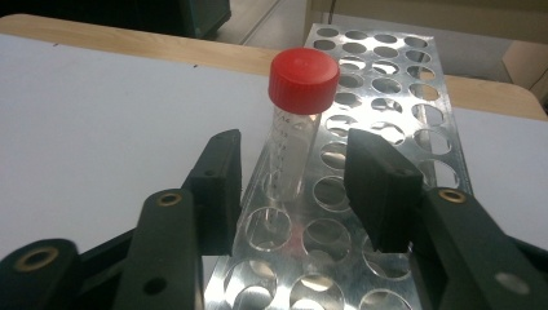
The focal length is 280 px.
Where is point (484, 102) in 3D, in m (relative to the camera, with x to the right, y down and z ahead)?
(0.249, -0.062, 0.330)

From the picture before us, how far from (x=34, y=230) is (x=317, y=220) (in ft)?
0.645

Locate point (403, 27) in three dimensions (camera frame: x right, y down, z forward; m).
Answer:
(0.901, -0.882, 1.935)

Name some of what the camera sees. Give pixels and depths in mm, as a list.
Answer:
- metal rack (389,66): 203 mm

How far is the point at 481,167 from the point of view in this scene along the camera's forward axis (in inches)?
9.31

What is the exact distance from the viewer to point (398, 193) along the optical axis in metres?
0.073

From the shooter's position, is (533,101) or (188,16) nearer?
(533,101)

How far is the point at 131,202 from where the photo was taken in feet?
0.675

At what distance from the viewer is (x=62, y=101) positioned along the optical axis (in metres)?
0.285

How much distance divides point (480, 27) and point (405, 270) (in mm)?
1426

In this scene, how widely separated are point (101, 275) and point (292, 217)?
0.242 ft

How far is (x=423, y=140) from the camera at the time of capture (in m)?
0.151

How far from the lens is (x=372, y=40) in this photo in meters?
0.228

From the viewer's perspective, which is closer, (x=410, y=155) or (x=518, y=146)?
(x=410, y=155)

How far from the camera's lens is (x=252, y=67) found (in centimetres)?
36.9

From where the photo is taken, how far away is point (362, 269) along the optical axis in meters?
0.104

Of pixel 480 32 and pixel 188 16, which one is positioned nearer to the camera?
pixel 480 32

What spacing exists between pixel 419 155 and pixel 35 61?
1.391 ft
